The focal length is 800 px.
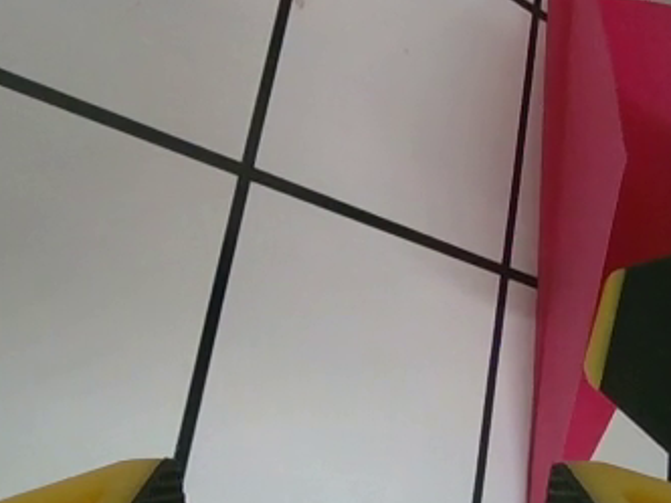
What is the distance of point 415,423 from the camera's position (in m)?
0.24

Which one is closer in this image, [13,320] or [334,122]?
[13,320]

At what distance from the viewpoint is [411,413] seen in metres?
0.24

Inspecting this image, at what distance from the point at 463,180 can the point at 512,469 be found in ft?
0.31

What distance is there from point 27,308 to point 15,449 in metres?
0.03

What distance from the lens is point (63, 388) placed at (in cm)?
18.2

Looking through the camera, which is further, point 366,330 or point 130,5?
point 366,330

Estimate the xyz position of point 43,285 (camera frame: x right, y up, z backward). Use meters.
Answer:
(-0.066, -0.008, -0.182)

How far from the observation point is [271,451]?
210 mm

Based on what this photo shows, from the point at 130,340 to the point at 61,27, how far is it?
7.6 centimetres

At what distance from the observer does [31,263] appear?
180 mm

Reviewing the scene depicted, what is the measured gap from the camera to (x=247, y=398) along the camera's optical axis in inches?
8.18

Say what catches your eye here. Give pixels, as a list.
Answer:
- plane [641,102]

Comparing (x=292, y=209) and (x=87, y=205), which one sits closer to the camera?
(x=87, y=205)

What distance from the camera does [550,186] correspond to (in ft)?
0.90

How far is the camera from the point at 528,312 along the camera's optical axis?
27.0cm

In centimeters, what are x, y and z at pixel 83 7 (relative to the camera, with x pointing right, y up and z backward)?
(-6.1, 6.0, -19.3)
